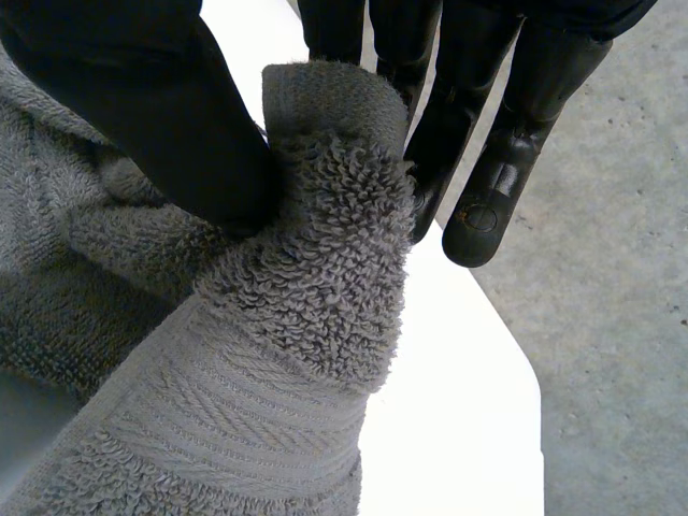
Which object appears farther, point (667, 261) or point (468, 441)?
point (667, 261)

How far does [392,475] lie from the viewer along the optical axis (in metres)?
0.296

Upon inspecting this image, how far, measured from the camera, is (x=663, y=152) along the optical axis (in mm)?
521

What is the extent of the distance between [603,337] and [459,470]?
1.268 feet

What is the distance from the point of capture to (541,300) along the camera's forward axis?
0.637m

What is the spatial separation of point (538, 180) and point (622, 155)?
10.3 centimetres

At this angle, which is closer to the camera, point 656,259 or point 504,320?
point 656,259

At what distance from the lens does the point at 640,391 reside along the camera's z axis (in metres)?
0.618

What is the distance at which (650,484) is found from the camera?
653 millimetres

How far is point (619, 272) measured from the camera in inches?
22.92

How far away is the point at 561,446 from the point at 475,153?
0.502m

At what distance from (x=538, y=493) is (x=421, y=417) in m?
0.214

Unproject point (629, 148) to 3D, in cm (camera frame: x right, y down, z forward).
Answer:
(36.8, -13.5, 53.4)

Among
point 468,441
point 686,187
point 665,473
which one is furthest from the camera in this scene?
point 665,473

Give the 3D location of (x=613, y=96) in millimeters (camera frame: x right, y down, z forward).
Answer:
(342, -198, 525)

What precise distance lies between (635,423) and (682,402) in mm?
69

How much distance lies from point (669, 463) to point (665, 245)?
0.344 metres

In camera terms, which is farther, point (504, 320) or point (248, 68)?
point (504, 320)

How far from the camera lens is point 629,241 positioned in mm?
566

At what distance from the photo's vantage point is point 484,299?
653 mm

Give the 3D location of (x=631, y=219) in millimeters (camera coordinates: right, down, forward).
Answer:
(387, -46, 557)

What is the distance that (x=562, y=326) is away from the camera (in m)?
0.636

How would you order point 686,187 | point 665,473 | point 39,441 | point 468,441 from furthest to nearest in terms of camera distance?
point 665,473 > point 686,187 > point 468,441 > point 39,441
